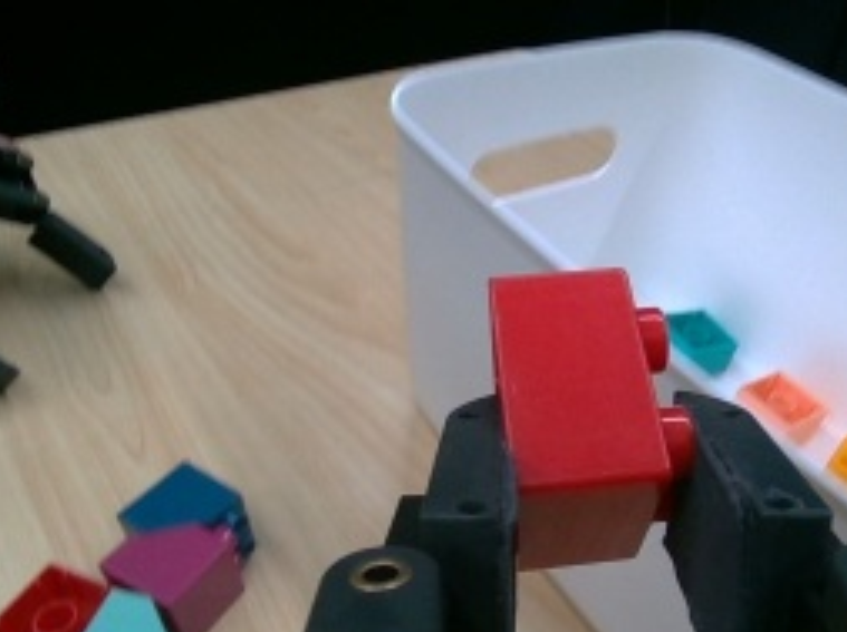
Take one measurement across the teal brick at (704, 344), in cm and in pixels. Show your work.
Physical span ~ 4.0 cm
Opposite edges: (672, 311), (726, 366)
Span in pixels = sqrt((726 - 672)**2 + (366 - 311)**2) = 77 px
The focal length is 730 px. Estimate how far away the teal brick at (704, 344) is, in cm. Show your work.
Depth = focal length * physical span / span in pixels = 730 * 4.0 / 77 = 37.9 cm
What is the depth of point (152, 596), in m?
0.234
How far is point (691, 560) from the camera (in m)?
0.091
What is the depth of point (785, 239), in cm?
33.9
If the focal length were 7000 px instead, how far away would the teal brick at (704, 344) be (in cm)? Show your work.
Depth = focal length * physical span / span in pixels = 7000 * 4.0 / 77 = 363.6 cm
